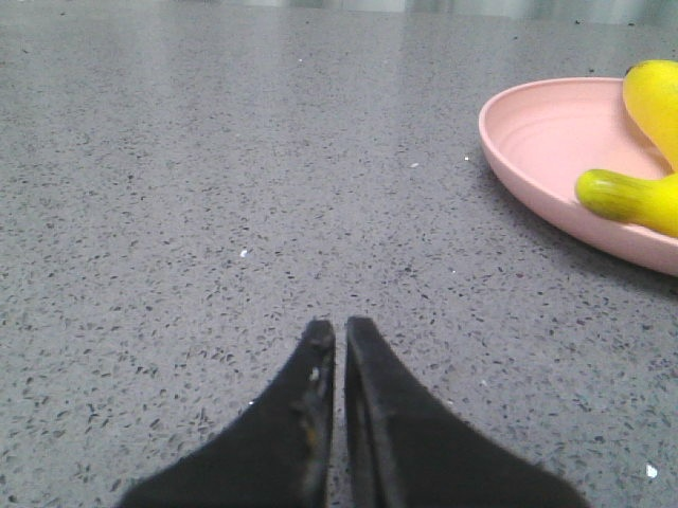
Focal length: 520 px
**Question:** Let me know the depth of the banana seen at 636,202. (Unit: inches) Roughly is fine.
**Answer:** 8

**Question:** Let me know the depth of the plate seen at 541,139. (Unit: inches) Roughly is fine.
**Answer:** 12

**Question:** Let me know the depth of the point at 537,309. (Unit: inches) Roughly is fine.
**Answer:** 8

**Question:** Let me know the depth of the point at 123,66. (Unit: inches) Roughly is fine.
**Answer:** 16

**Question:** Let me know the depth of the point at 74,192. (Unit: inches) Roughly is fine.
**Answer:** 10

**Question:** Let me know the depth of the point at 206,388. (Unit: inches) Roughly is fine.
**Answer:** 6

